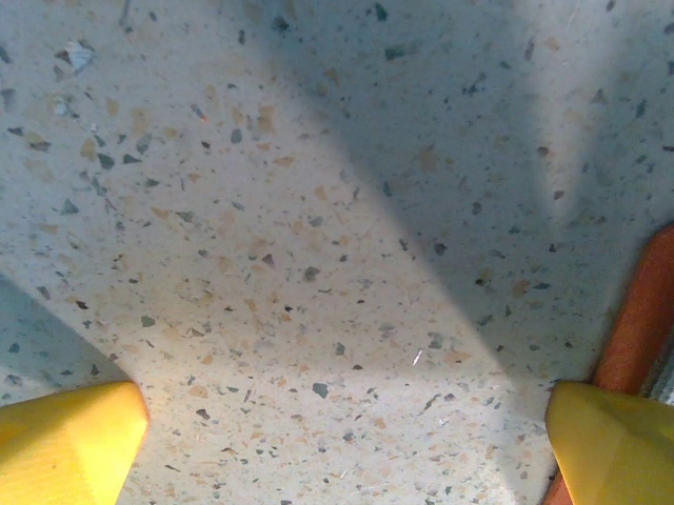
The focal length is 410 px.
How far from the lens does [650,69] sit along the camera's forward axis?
62 mm

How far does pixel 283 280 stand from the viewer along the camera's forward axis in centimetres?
7.8

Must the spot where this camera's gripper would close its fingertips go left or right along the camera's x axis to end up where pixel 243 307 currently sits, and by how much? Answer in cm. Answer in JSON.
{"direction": "left", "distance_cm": 2.0}

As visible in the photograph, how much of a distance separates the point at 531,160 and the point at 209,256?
59 mm

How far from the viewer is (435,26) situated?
0.060m

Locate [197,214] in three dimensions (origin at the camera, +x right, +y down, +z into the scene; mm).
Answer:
(-25, -7, 73)

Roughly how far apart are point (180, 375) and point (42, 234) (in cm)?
3.9

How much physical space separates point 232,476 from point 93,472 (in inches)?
1.41

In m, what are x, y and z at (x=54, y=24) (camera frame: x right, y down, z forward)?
(-0.042, -0.034, 0.060)

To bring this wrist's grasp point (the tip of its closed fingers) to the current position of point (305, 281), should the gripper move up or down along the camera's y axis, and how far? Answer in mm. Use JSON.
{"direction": "up", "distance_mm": 29}

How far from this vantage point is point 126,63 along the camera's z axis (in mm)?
62

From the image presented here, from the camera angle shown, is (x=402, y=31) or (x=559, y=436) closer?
(x=402, y=31)

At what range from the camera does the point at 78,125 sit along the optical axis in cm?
6.6

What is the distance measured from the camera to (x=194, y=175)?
0.229 ft

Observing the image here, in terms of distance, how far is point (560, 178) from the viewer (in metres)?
0.070

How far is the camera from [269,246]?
75mm

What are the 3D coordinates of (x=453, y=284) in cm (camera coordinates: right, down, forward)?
(2.2, 0.6, 7.9)

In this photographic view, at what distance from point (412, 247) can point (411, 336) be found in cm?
2.0

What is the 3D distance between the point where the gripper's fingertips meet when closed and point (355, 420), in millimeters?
5

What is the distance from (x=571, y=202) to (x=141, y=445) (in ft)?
0.352

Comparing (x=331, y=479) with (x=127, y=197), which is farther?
(x=331, y=479)

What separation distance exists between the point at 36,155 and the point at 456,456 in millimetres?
108

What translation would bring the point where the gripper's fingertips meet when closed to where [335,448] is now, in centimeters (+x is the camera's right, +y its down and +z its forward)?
(-0.2, 1.3, 0.5)

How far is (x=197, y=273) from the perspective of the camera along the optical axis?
7.8 cm

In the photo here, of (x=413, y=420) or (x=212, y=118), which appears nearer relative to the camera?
(x=212, y=118)
